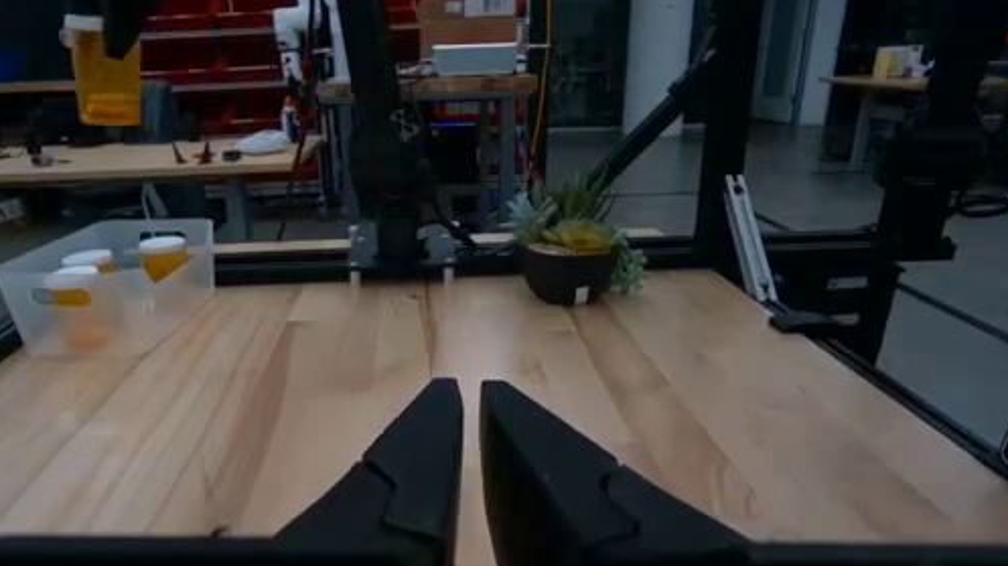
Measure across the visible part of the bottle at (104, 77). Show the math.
Physical span: about 6.5 cm
Opposite edges: (101, 19), (107, 124)
Span in pixels = sqrt((107 - 101)^2 + (124 - 19)^2) = 105 px
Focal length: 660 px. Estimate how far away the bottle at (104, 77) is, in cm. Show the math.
Distance from the camera = focal length * physical span / span in pixels = 660 * 6.5 / 105 = 40.9 cm
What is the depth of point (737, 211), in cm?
70.4
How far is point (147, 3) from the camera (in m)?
0.414
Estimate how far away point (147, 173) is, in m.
1.940
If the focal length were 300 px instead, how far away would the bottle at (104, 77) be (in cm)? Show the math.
Distance from the camera = focal length * physical span / span in pixels = 300 * 6.5 / 105 = 18.6 cm
